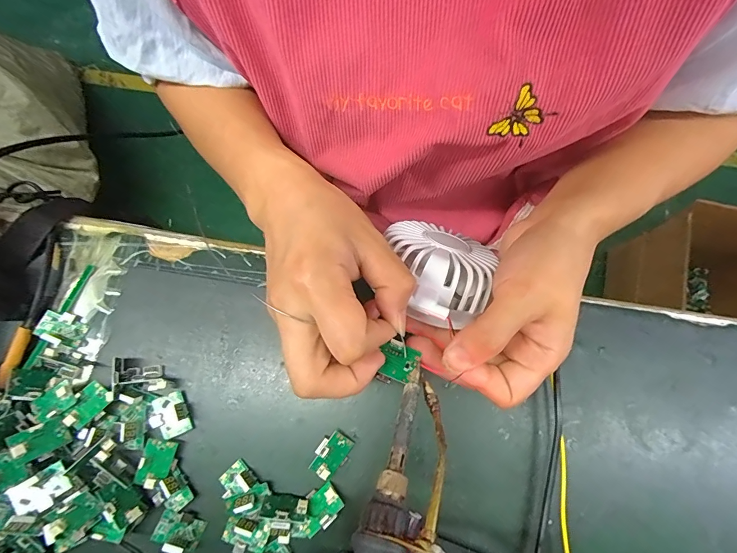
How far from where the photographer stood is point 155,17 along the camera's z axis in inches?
9.73

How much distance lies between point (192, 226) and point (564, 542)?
0.997m

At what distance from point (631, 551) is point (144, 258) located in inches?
16.90

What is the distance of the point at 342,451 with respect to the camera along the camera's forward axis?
279mm

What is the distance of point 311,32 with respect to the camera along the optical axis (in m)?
0.215

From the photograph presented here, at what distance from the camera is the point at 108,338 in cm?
30.0

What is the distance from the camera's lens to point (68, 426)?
269 millimetres

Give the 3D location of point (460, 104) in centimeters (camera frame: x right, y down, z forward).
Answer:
(5.4, -10.0, 22.3)

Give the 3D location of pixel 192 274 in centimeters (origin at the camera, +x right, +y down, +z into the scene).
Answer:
(-14.3, -0.2, 31.2)

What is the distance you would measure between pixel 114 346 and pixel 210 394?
3.34 inches

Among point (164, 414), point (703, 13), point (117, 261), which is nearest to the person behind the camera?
point (703, 13)

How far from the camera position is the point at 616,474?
0.943ft

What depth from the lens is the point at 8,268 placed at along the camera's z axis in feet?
0.974

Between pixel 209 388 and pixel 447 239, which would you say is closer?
pixel 447 239

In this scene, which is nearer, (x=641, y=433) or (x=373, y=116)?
(x=373, y=116)

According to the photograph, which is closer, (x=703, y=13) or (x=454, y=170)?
(x=703, y=13)

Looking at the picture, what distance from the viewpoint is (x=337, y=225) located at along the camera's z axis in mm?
196

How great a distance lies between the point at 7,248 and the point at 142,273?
0.100m

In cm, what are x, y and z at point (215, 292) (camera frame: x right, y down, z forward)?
(-12.3, 1.3, 31.0)

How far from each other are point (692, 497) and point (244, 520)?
0.324 meters

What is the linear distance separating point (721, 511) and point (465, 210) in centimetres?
29.4

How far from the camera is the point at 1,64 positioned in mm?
721

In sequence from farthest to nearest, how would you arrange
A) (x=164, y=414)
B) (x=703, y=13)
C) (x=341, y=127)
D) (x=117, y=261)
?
(x=117, y=261) > (x=164, y=414) > (x=341, y=127) > (x=703, y=13)
